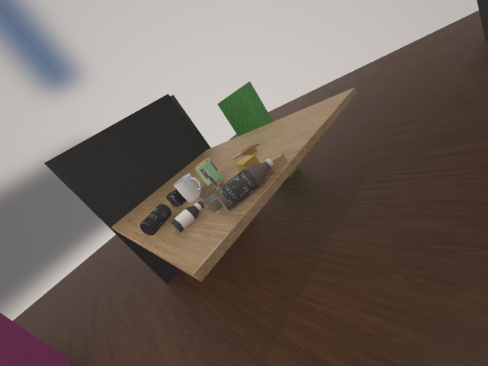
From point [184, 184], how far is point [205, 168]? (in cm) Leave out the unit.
12

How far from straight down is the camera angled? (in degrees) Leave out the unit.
71

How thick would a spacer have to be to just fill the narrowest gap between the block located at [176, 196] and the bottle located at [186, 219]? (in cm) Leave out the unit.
24

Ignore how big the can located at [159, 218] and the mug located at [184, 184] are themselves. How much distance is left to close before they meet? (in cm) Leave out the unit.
7

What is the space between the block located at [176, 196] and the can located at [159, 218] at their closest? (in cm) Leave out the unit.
5

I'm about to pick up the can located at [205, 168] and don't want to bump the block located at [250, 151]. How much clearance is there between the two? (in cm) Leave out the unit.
15

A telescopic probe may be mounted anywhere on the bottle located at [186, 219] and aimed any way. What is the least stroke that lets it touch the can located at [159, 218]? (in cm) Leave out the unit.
15

